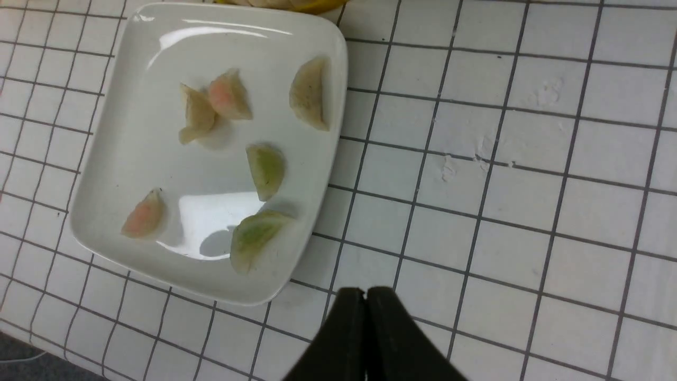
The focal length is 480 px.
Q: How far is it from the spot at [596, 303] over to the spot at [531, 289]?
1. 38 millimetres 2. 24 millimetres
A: 1
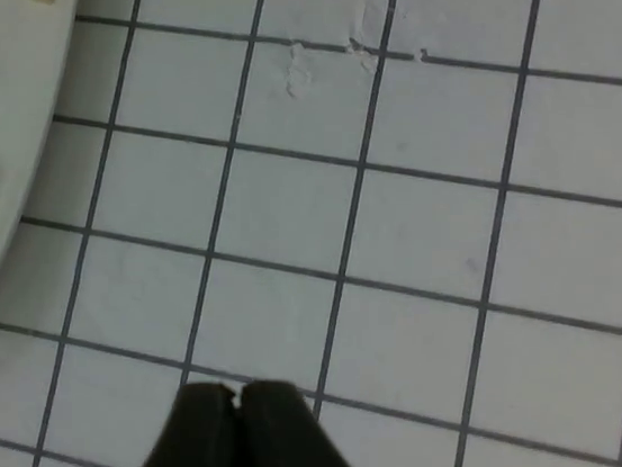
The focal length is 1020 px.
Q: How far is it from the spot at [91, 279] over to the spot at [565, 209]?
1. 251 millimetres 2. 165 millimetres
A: 2
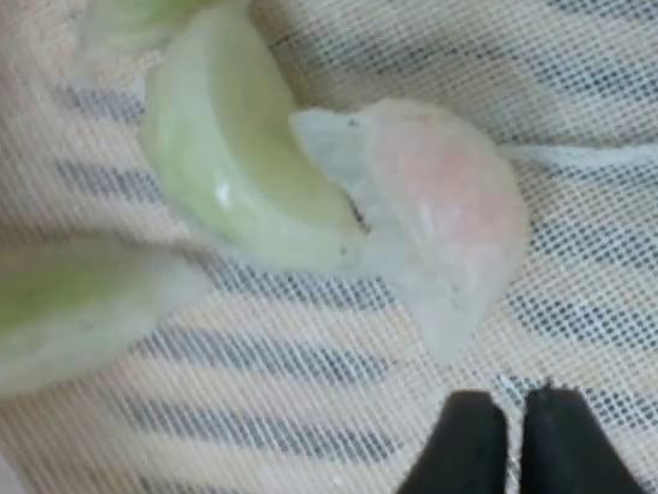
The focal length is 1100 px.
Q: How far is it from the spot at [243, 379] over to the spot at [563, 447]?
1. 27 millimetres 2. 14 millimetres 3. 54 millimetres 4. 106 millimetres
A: 4
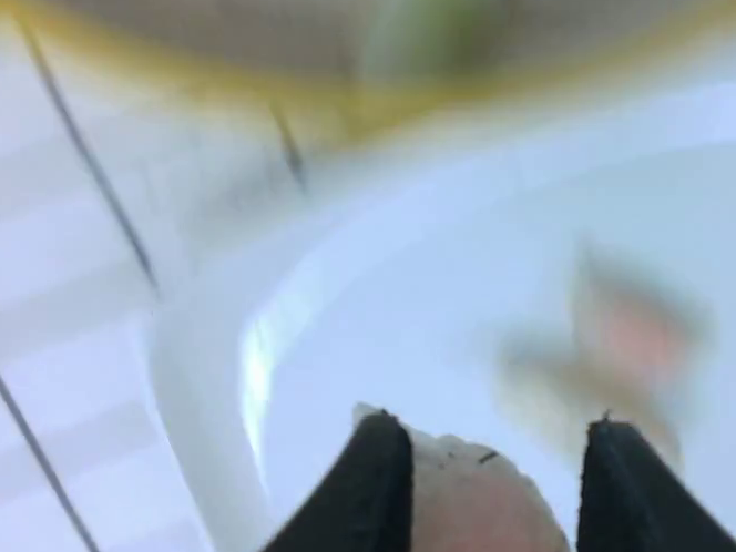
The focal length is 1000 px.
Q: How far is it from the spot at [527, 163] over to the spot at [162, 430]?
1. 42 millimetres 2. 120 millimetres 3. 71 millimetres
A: 2
